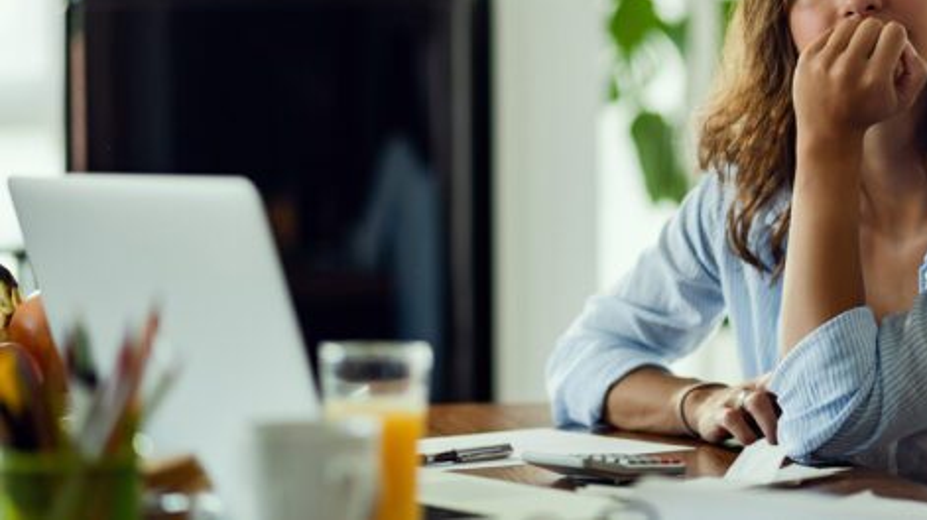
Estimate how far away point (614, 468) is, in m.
2.373
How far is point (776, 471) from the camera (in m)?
2.429
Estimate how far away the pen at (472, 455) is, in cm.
249.1
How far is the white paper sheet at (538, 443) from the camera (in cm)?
262.9
